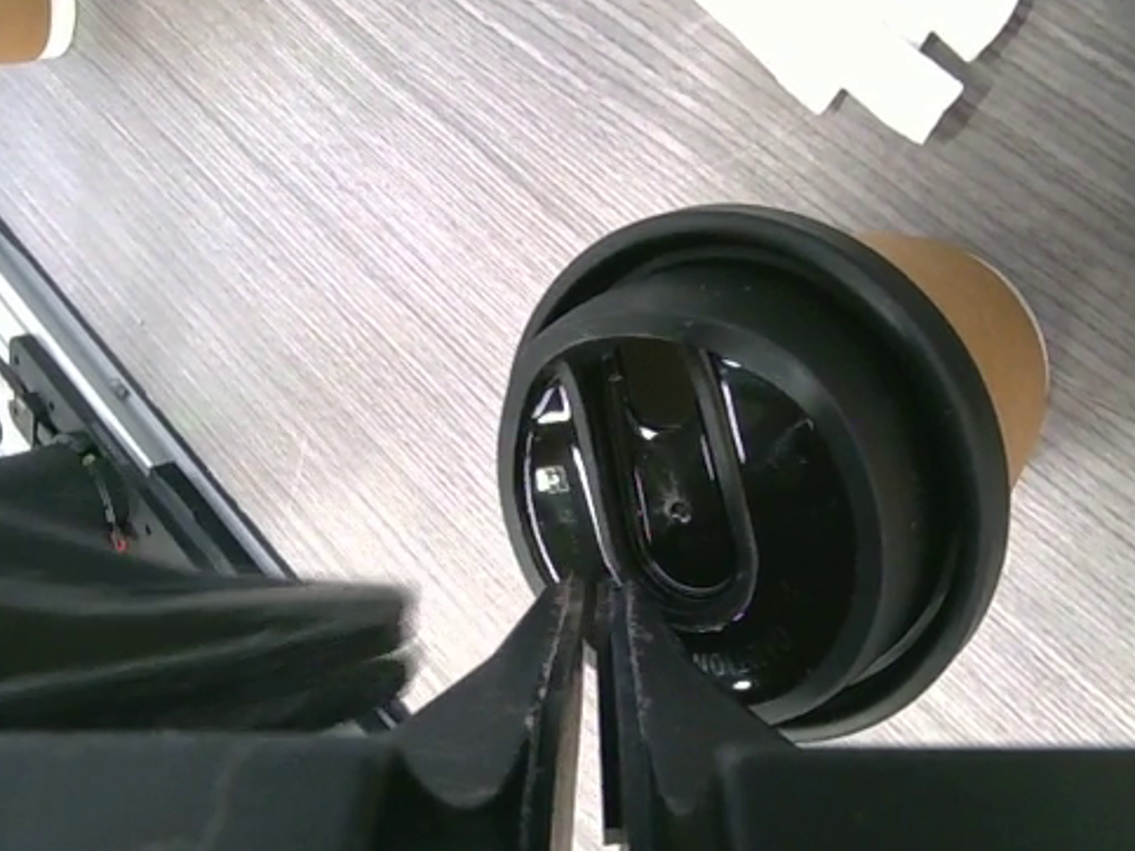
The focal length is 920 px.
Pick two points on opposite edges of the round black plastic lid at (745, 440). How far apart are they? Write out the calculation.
Actual size: about 8.3 cm
Endpoints: (534, 315), (992, 588)
Size in pixels = sqrt((992 - 534)^2 + (588 - 315)^2) = 533 px
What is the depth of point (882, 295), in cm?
12.1
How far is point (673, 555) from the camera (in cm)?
14.3
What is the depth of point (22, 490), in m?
0.459
